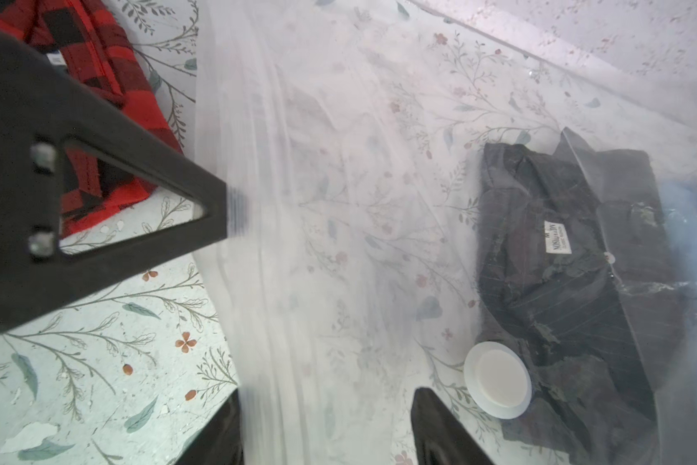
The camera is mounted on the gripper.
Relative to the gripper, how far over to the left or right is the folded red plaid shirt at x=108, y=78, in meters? 0.20 to the left
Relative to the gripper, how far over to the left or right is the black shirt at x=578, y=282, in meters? 0.23 to the right
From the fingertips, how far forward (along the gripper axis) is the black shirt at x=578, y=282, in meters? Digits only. 0.17
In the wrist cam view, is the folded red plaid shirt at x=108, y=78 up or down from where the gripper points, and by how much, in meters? 0.10 up
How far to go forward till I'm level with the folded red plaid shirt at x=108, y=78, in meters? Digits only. 0.21
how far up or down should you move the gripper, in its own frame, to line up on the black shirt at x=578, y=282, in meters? 0.06 down
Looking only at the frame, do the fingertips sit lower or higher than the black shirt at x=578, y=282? lower
